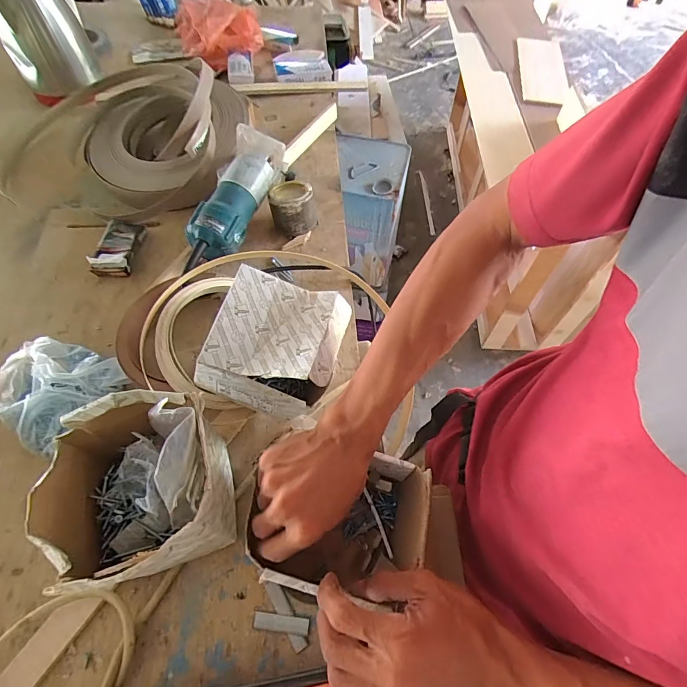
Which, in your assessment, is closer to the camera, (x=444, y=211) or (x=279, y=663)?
(x=279, y=663)

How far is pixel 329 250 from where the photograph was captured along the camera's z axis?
645 mm

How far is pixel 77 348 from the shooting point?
51.4 centimetres

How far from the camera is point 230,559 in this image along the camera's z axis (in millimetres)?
408

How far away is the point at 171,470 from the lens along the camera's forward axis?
32.1 centimetres

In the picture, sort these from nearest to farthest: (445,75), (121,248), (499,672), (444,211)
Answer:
(499,672)
(121,248)
(444,211)
(445,75)

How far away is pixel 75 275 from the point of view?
2.005 ft

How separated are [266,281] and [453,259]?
0.666 ft

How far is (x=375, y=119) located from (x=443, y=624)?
2.04 metres

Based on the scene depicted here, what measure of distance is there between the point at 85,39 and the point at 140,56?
0.459 feet

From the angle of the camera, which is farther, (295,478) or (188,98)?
(188,98)

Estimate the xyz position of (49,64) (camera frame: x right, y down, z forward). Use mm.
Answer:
(-594, -563, 789)

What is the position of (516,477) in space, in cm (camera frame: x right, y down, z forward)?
(14.5, 11.2, 32.6)

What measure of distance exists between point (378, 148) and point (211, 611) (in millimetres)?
1058

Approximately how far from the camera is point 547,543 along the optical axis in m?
0.30

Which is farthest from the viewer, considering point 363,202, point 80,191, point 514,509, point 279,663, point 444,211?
point 444,211

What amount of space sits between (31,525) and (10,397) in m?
0.23

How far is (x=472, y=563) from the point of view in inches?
15.81

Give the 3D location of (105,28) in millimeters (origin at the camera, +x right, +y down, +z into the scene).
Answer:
(-609, -809, 1000)

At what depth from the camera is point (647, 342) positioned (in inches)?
9.23

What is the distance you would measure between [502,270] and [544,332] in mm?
1211

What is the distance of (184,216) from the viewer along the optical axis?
0.68 m

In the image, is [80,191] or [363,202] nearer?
[80,191]
